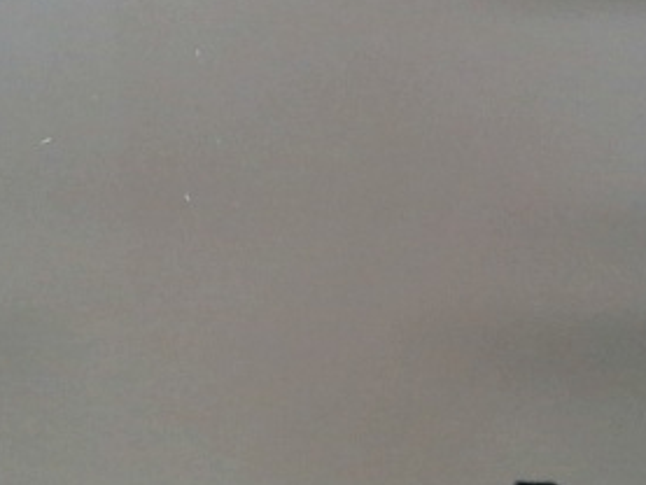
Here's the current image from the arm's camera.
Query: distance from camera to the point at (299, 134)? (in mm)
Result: 563 millimeters
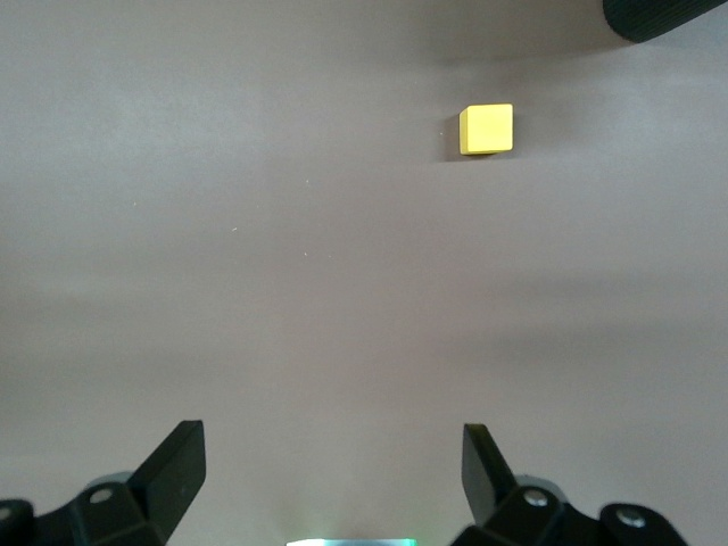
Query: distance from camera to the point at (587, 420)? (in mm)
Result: 607 millimeters
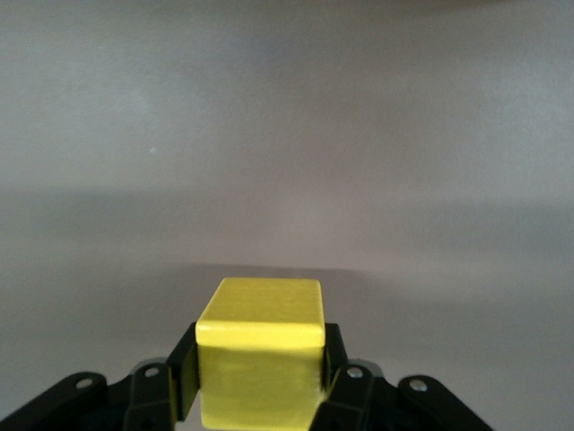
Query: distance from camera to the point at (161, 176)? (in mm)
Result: 220 millimeters
